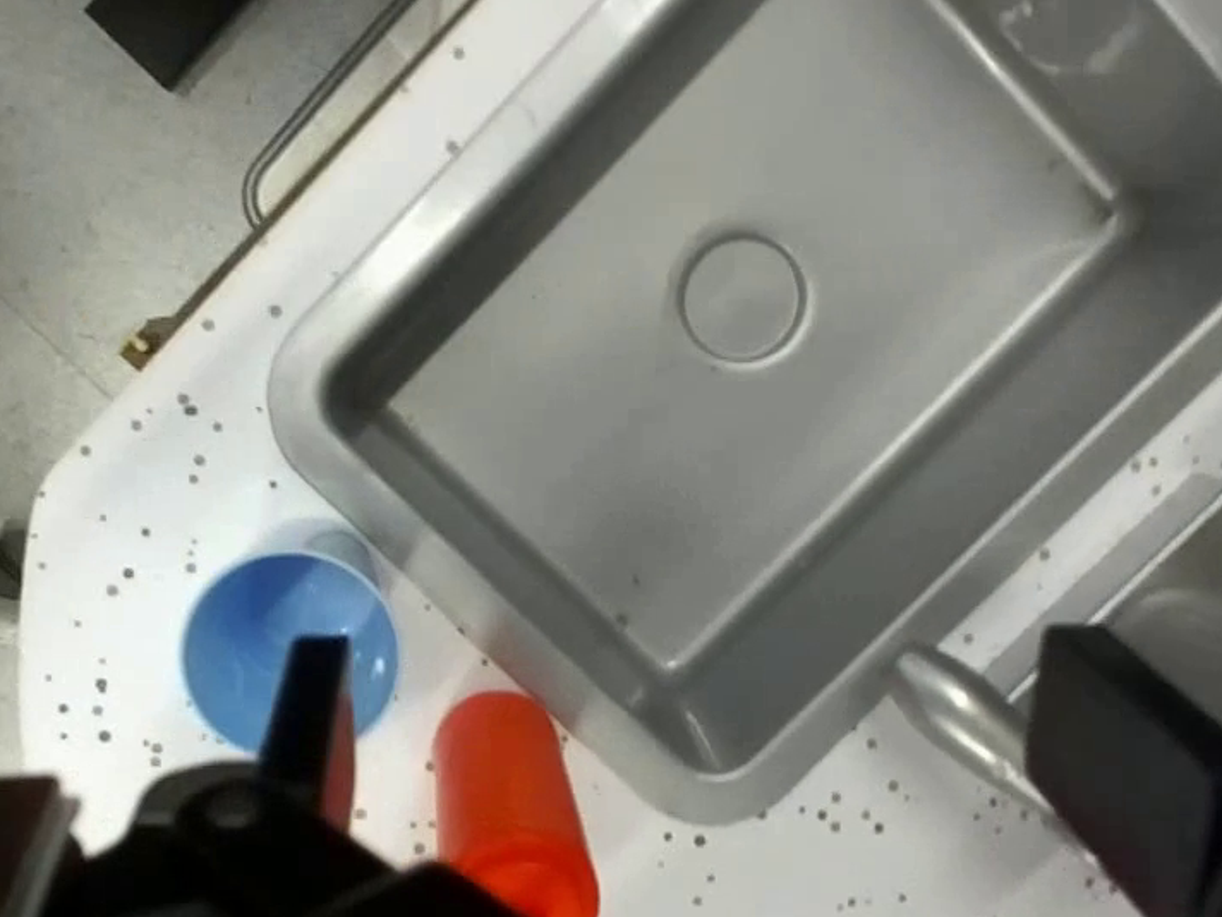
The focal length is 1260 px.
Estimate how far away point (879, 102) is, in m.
0.358
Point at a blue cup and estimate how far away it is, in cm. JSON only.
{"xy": [265, 595], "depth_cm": 28.9}
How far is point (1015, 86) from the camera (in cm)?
35.7
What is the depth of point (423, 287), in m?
0.325
